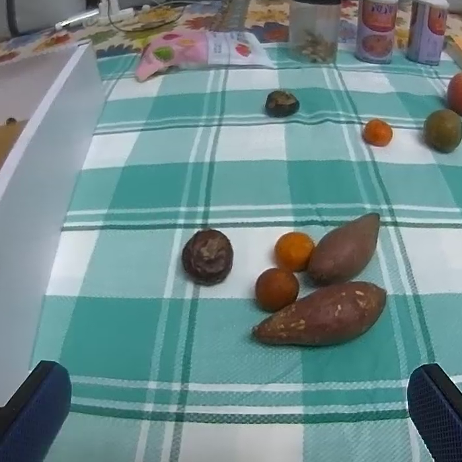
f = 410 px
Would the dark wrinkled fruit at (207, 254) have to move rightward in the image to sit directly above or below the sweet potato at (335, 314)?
Yes.
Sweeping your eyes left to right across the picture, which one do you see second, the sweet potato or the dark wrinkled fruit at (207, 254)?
The sweet potato.
